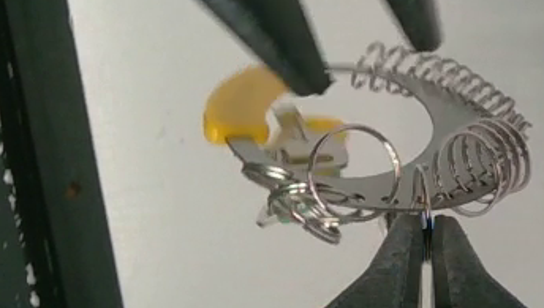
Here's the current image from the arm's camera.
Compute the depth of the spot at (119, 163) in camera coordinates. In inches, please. Approx. 14.7 in
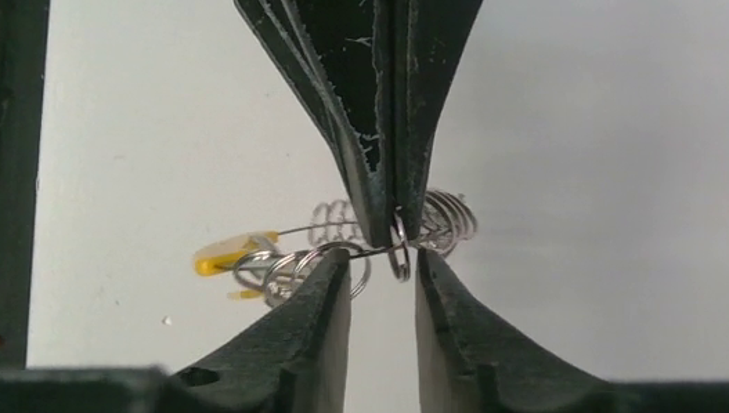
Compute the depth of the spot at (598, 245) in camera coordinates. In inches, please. Approx. 16.2 in
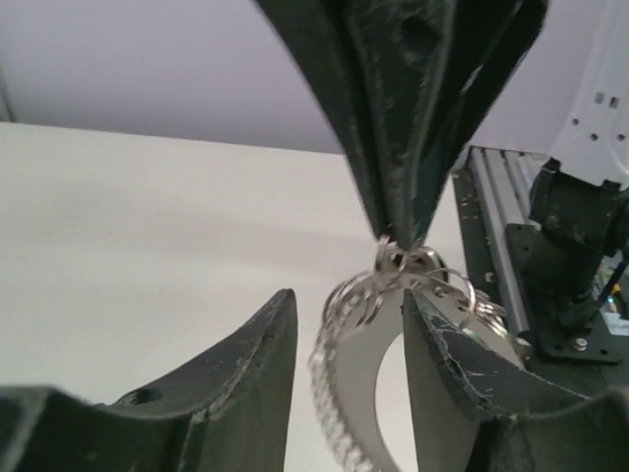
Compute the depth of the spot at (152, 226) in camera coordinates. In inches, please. Approx. 21.9 in
